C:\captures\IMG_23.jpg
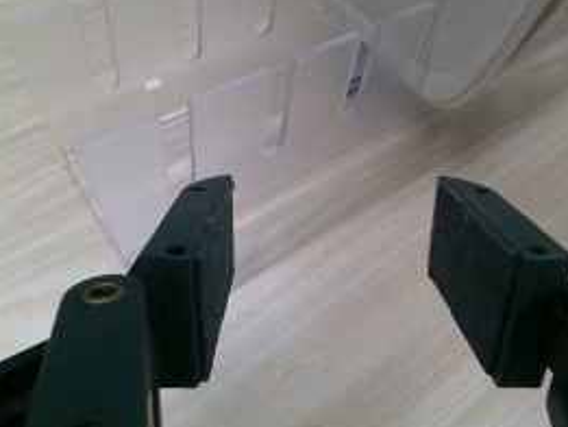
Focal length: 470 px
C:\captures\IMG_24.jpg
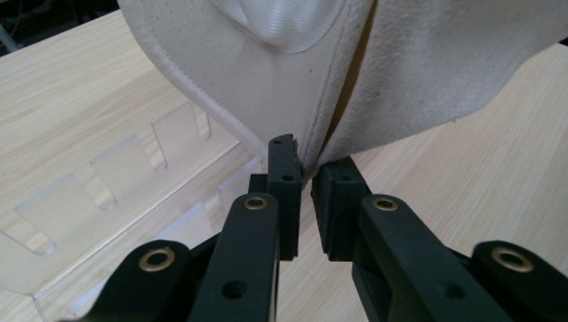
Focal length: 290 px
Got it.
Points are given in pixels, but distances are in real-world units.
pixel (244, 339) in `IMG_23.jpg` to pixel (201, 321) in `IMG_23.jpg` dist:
9.5 cm
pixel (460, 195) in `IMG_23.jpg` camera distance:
9.7 cm
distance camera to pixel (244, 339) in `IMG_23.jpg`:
17.3 cm
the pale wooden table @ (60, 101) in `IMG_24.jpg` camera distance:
28.1 cm
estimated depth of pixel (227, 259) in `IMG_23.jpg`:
10.4 cm
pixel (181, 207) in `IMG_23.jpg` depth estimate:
9.7 cm
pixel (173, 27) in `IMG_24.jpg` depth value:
16.3 cm
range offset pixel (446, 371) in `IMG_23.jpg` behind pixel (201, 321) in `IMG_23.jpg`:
8.7 cm
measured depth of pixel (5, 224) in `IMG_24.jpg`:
20.8 cm
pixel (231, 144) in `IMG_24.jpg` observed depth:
24.6 cm
